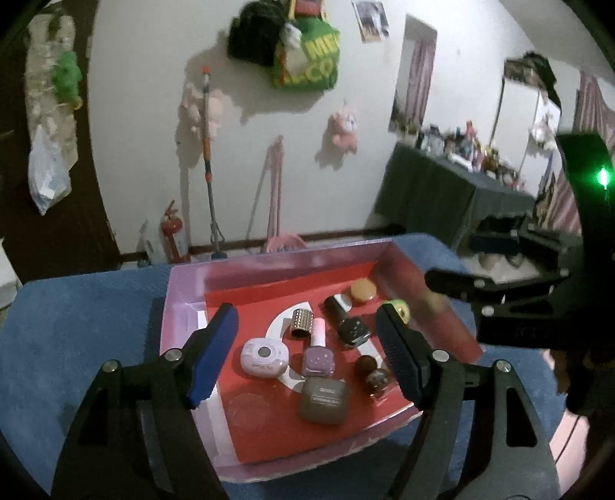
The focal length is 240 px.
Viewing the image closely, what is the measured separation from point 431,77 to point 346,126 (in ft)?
2.691

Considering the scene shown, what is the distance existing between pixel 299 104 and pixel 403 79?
71.2cm

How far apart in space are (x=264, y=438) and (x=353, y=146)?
4.348 feet

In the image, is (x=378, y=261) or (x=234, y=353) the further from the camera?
(x=378, y=261)

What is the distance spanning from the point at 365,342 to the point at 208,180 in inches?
39.97

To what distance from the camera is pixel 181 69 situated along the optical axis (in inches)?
30.62

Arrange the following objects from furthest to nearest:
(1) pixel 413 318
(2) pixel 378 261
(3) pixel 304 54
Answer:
(3) pixel 304 54
(2) pixel 378 261
(1) pixel 413 318

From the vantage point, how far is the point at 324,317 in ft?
0.999

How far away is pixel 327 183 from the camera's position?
4.702 feet

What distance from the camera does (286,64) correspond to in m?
0.807

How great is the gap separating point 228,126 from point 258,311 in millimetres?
1060

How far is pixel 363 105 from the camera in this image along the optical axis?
1180 millimetres

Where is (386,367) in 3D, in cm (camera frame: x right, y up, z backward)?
(9.8, -14.7, -24.7)

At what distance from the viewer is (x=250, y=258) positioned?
283 millimetres

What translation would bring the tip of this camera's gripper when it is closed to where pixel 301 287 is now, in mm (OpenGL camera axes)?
(-4, -23, -194)

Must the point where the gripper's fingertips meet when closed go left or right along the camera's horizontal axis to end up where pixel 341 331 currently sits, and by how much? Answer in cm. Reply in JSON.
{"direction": "right", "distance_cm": 4.4}

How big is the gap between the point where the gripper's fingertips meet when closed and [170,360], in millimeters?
79

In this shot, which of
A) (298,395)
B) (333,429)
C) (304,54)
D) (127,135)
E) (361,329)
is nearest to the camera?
(333,429)

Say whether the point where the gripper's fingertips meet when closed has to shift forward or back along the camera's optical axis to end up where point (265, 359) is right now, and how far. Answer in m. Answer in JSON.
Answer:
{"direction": "forward", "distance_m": 0.092}

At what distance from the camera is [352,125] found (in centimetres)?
114.8

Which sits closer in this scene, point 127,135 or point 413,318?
point 413,318

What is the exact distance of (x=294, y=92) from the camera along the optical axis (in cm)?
103.6

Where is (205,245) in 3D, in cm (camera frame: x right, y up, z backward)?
(-62.7, -0.4, -140.8)

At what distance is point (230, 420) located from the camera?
17.9cm

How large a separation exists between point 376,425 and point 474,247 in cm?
20.2

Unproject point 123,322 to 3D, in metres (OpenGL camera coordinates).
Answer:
(-0.249, -0.106, -0.243)

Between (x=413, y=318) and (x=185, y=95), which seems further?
(x=185, y=95)
